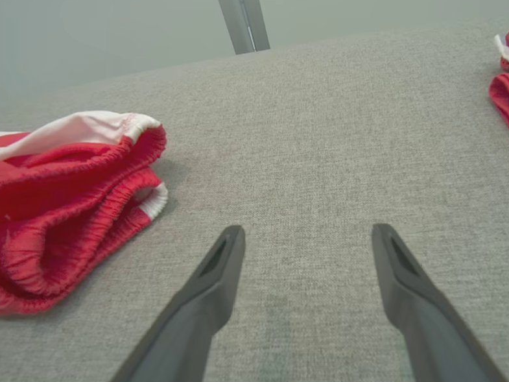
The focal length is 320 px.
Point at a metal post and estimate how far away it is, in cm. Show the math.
Location: (242, 11)
Edge pixels: (223, 16), (260, 7)
Apparent span = sqrt((260 - 223)**2 + (16 - 7)**2) = 38 px
Physical span ~ 7.0 cm
Distance from the camera = focal length * physical span / apparent span = 320 * 7.0 / 38 = 58.9 cm
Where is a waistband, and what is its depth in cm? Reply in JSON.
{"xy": [43, 235], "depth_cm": 13.1}
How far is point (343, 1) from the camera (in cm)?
54.0
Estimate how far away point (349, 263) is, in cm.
13.5
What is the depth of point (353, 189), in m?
0.160
